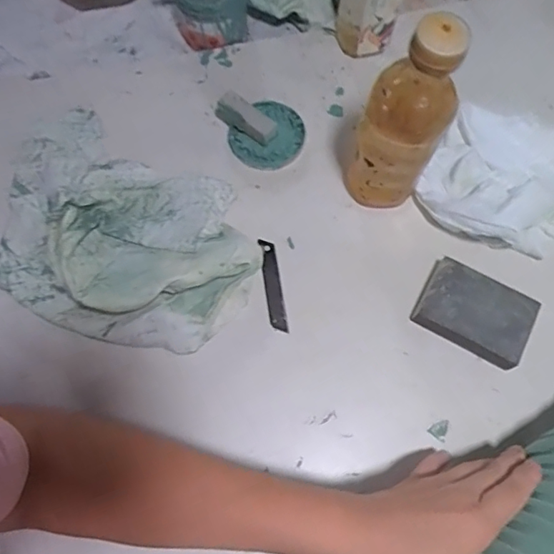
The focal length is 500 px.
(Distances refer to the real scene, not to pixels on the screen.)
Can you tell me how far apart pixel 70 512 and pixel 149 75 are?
518 millimetres

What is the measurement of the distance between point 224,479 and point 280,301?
0.696 feet

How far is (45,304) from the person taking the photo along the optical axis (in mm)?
485

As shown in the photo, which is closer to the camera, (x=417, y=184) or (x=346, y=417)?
(x=346, y=417)

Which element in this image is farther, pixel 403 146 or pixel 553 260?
pixel 553 260

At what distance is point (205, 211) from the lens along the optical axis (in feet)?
1.632

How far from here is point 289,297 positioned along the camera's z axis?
50.9 centimetres

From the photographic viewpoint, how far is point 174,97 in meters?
0.612

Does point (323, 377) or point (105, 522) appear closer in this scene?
point (105, 522)

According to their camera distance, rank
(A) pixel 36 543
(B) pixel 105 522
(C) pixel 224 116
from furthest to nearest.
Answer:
(C) pixel 224 116
(A) pixel 36 543
(B) pixel 105 522

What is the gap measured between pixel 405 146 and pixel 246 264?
0.589 ft

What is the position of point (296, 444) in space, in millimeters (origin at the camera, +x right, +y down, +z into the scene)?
(17, 151, 449)

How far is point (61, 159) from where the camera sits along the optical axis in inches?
21.65

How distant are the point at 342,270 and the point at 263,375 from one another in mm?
133

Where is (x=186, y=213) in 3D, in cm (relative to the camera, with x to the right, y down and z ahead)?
(-9.0, -6.3, 50.3)

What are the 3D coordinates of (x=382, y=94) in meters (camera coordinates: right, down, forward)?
(0.085, -0.147, 0.410)

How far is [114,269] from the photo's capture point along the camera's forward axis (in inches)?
19.13

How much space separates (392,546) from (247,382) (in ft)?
0.660

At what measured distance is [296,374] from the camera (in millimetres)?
480

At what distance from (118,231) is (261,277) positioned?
0.501 ft

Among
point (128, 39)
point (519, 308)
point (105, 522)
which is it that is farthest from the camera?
point (128, 39)

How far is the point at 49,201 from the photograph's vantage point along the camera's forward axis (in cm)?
52.2

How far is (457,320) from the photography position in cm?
47.0
